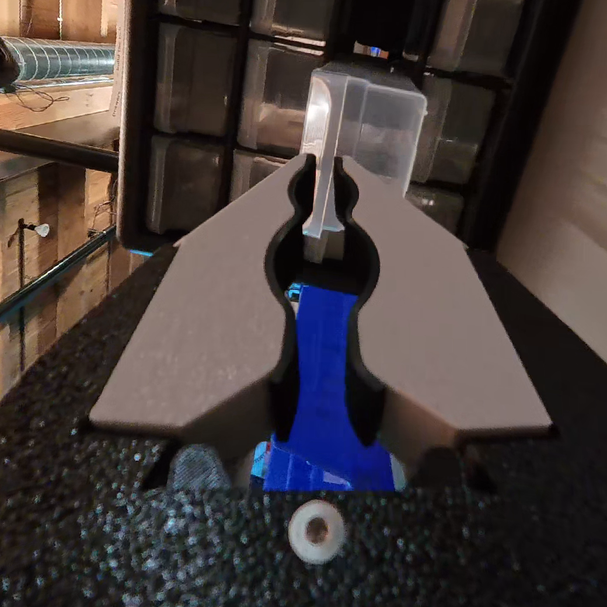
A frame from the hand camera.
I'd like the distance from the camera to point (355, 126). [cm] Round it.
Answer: 15
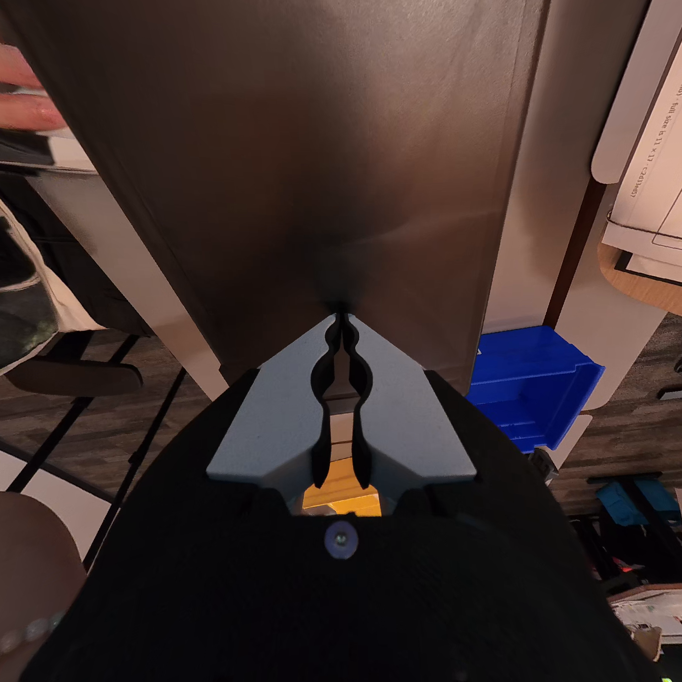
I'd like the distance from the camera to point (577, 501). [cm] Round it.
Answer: 277
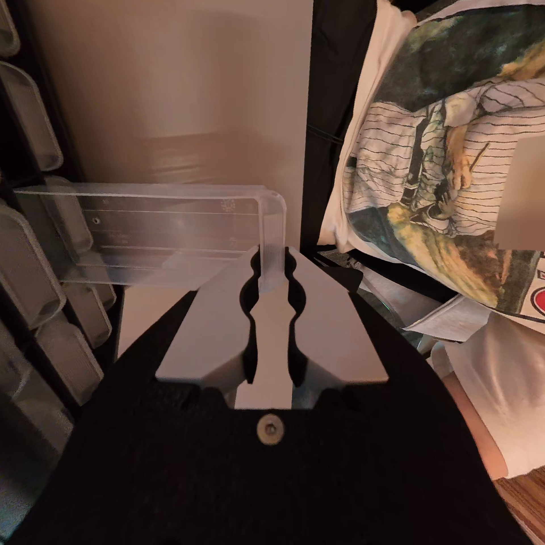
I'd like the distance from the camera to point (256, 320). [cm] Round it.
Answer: 38
